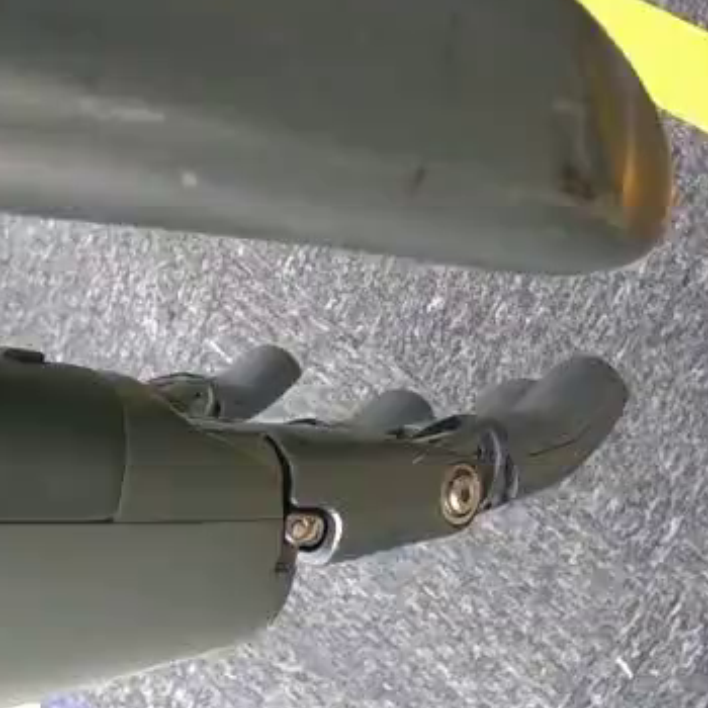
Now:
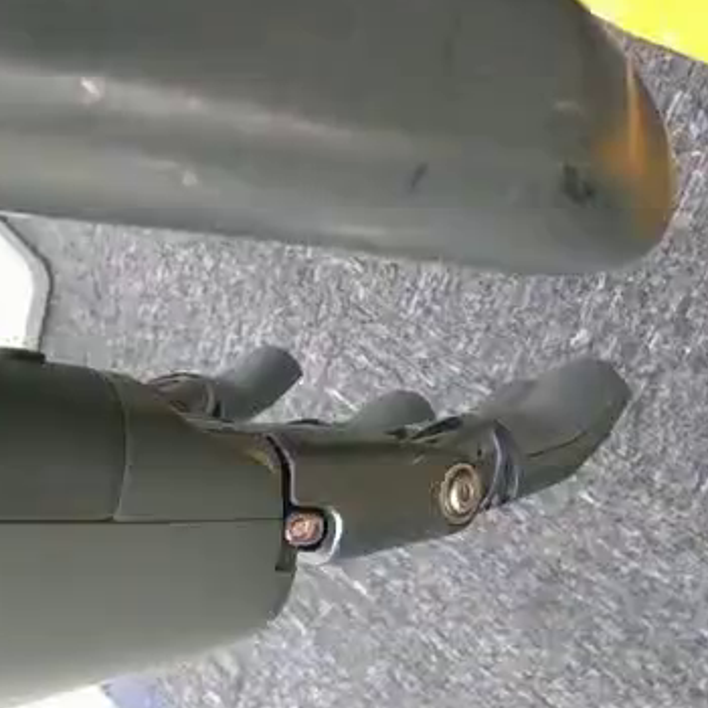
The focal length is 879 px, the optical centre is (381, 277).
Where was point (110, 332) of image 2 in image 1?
[3, 276]
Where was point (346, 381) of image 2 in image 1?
[224, 334]
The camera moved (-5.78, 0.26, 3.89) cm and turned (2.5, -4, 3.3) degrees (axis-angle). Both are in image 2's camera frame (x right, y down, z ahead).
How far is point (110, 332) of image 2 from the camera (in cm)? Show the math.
In image 1: (3, 276)
Lens distortion: small
Corrected for the turn = (3, 276) rotated by (-2.5, 4, -3.3) degrees = (75, 333)
Shift in x = 75 - 110 = -35 px
Pixels from centre = 75 - 381 = -306 px
Depth = (focal length * move right - pixels from centre * move ahead) / shift = (879 * (-5.78) - (-306) * 3.89) / (-35) = (-5080.62 - (-1190.34)) / (-35) = -3890.28 / (-35) = 111.2 cm
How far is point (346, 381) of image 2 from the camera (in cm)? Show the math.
In image 1: (224, 334)
Lens distortion: small
Corrected for the turn = (224, 334) rotated by (-2.5, 4, -3.3) degrees = (291, 379)
Shift in x = 291 - 346 = -55 px
Pixels from centre = 291 - 381 = -90 px
Depth = (focal length * move right - pixels from centre * move ahead) / shift = (879 * (-5.78) - (-90) * 3.89) / (-55) = (-5080.62 - (-350.1)) / (-55) = -4730.52 / (-55) = 86.0 cm
